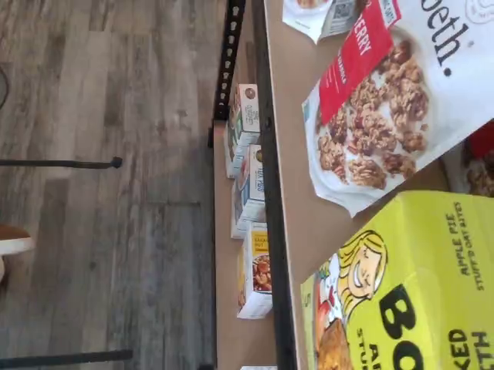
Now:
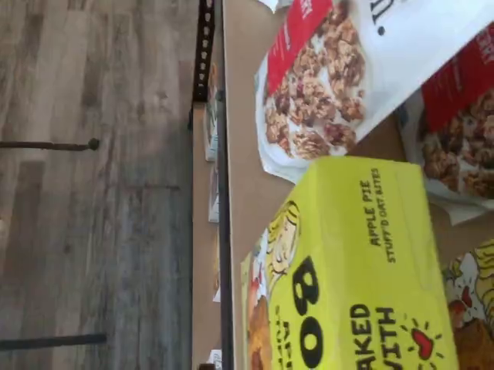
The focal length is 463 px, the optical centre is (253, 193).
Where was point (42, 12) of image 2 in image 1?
[64, 33]
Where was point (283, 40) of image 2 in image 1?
[338, 73]
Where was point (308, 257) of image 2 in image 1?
[400, 285]
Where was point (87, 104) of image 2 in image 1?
[109, 123]
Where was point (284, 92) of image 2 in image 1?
[340, 122]
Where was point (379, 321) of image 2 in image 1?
[475, 344]
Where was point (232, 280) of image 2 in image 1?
[292, 301]
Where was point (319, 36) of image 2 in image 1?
[380, 73]
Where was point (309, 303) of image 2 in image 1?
[404, 328]
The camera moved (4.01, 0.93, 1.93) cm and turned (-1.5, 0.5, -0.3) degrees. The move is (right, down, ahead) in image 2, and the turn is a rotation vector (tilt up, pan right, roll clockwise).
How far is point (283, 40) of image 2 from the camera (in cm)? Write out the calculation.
Match in image 1: (338, 73)
Lens distortion: small
Corrected for the turn = (338, 73) rotated by (1.5, -0.5, 0.3) degrees = (335, 61)
Shift in x = 335 - 283 = 52 px
Pixels from centre = 335 - 253 = 82 px
Depth = (focal length * move right - pixels from centre * move ahead) / shift = (463 * 4.01 - 82 * 1.93) / 52 = (1856.63 - 158.26) / 52 = 1698.37 / 52 = 32.7 cm
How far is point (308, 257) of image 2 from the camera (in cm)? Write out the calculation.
Match in image 1: (400, 285)
Lens distortion: small
Corrected for the turn = (400, 285) rotated by (1.5, -0.5, 0.3) degrees = (394, 273)
Shift in x = 394 - 308 = 86 px
Pixels from centre = 394 - 253 = 141 px
Depth = (focal length * move right - pixels from centre * move ahead) / shift = (463 * 4.01 - 141 * 1.93) / 86 = (1856.63 - 272.13) / 86 = 1584.5 / 86 = 18.4 cm
